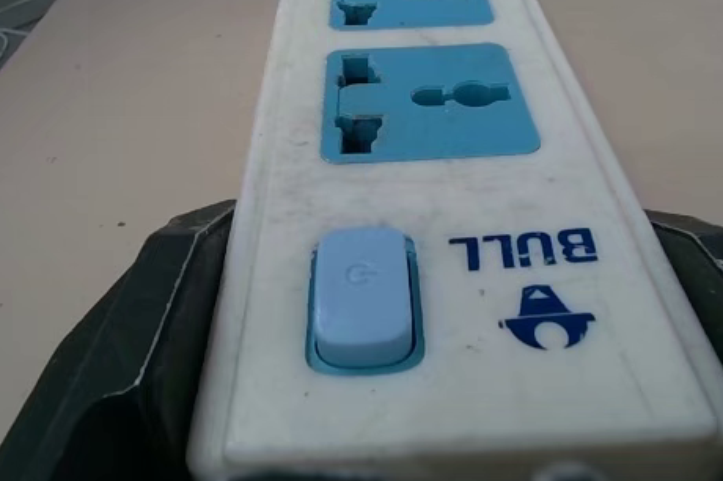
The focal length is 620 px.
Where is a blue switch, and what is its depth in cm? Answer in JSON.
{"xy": [363, 313], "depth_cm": 6.7}
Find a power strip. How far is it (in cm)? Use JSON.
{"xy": [455, 310], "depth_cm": 7.1}
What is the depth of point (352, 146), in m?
0.10
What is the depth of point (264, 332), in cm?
6.9
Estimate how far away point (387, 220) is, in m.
0.08
